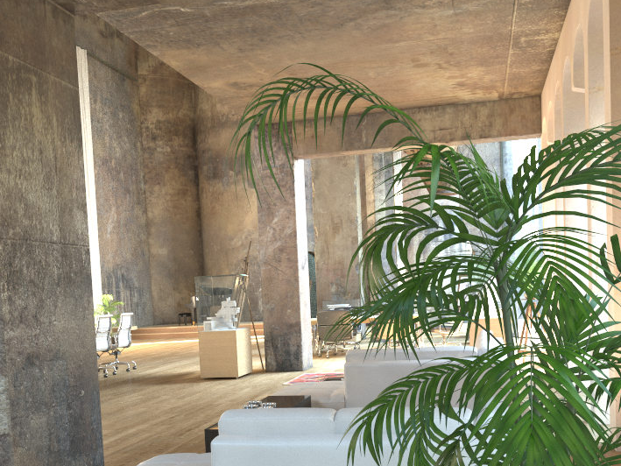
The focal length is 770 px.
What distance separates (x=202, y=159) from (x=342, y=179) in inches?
388

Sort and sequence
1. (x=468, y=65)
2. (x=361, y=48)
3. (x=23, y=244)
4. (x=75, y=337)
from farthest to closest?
(x=468, y=65), (x=361, y=48), (x=75, y=337), (x=23, y=244)

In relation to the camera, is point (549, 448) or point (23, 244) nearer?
point (549, 448)

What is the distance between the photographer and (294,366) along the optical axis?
11925 mm

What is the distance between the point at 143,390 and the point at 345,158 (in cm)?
1010

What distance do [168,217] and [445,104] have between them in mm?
17466

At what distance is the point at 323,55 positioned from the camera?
29.5ft

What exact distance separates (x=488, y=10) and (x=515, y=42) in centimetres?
117

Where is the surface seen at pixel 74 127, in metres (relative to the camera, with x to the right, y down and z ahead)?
(-1.67, -0.73, 5.56)

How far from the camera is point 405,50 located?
8.97 metres

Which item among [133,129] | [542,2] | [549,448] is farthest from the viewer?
[133,129]

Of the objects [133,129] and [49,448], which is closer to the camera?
[49,448]

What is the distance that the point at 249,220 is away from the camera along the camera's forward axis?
86.2 feet

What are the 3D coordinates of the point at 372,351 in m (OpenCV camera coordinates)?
(0.53, 1.00, 6.46)

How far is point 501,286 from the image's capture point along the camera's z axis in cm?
209

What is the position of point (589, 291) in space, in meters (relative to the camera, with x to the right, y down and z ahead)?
(0.63, 0.13, 1.75)

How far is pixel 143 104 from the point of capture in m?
27.7

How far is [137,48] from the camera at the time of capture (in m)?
27.8

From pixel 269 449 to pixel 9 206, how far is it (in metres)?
2.51

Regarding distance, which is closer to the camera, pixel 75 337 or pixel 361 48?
pixel 75 337

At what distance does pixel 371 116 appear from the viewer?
1192 centimetres

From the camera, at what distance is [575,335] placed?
5.63 ft

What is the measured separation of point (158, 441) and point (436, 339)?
39.8 ft
